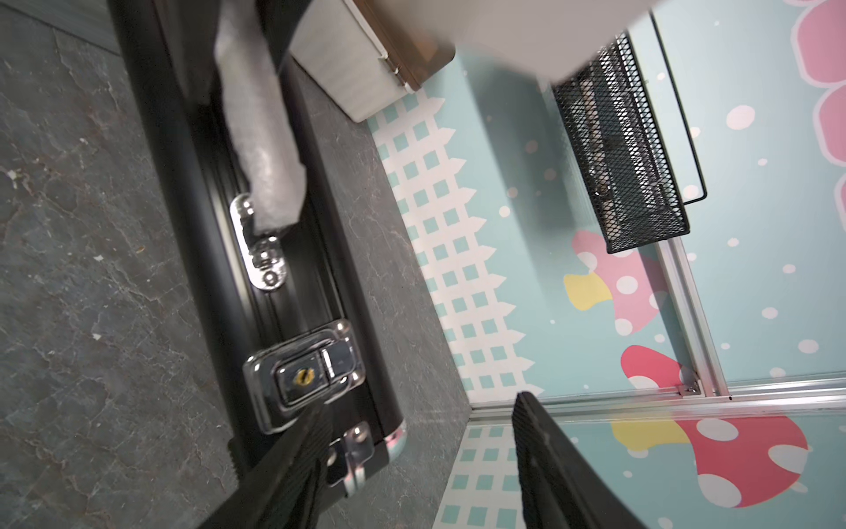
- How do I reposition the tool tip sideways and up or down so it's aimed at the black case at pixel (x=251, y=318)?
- left 6.0 cm and up 2.2 cm
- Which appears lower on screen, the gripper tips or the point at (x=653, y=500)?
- the point at (x=653, y=500)
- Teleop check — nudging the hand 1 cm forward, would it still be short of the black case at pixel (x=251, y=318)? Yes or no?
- yes
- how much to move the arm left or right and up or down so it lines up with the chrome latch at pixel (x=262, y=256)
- left 5.8 cm and up 3.9 cm
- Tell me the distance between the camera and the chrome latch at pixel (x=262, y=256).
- approximately 10.9 cm
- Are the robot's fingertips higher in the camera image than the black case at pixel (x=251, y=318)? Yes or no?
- no
